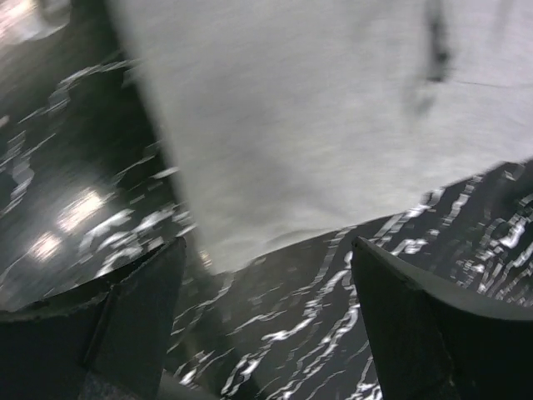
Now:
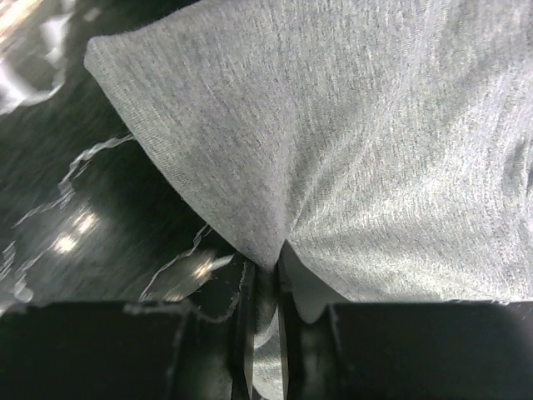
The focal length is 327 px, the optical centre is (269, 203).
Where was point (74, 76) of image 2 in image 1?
[72, 20]
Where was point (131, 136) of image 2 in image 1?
[109, 65]
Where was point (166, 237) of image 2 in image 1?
[131, 144]
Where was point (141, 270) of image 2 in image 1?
[112, 168]
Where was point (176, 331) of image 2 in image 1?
on the gripper
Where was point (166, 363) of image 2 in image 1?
on the gripper
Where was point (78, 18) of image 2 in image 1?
out of view
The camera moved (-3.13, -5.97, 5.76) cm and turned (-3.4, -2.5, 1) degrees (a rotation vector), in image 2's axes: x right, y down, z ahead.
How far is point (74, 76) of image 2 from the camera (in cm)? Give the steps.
In image 1: (72, 20)
Lens distortion: small
Without the rotation = (72, 20) rotated by (3.4, 2.5, -1) degrees = (81, 2)
Parallax in y = 2 - 76 = -74 px
Pixels from centre = 2 - 203 = -201 px
Depth = (focal length × move down - pixels from centre × move ahead) / parallax = (327 × (-5.97) - (-201) × 5.76) / (-74) = (-1952.19 - (-1157.76)) / (-74) = -794.43 / (-74) = 10.7 cm
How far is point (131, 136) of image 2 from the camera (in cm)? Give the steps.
In image 1: (109, 65)
Lens distortion: small
Without the rotation = (109, 65) rotated by (3.4, 2.5, -1) degrees = (120, 47)
Parallax in y = 47 - 136 = -89 px
Pixels from centre = 47 - 203 = -156 px
Depth = (focal length × move down - pixels from centre × move ahead) / parallax = (327 × (-5.97) - (-156) × 5.76) / (-89) = (-1952.19 - (-898.56)) / (-89) = -1053.63 / (-89) = 11.8 cm
